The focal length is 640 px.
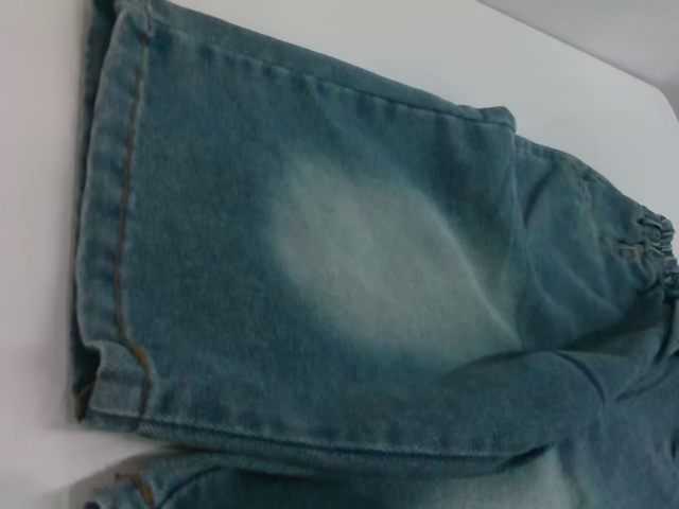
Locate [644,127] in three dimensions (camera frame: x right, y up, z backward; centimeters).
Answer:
(33.4, 13.9, -69.8)

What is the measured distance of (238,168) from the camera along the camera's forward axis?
10.79 inches

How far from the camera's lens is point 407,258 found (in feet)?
1.086

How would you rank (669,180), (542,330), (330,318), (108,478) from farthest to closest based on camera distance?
(669,180), (542,330), (330,318), (108,478)

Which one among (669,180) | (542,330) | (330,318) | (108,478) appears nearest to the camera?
(108,478)

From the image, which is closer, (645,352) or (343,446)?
(343,446)

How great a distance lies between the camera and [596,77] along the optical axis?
0.656 meters

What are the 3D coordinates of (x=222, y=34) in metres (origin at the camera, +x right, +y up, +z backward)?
(-0.050, 0.101, -0.295)

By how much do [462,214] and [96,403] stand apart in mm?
248

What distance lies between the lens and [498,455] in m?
0.278

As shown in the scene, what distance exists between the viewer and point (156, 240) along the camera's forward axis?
0.763 feet

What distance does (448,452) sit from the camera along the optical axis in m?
0.260

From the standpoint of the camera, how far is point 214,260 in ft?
0.812

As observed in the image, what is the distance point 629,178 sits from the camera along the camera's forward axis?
1.986 feet

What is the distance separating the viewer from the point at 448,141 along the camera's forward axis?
385 mm

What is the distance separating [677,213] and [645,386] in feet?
0.987

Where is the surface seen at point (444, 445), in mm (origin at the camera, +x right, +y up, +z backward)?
(45, -75, -259)

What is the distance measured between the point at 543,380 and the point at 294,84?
18.9 cm

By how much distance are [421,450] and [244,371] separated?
0.077 meters

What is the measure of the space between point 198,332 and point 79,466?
0.194 feet

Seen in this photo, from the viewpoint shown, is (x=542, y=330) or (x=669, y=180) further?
(x=669, y=180)

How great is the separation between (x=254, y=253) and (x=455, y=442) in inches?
4.41

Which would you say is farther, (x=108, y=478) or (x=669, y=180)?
(x=669, y=180)
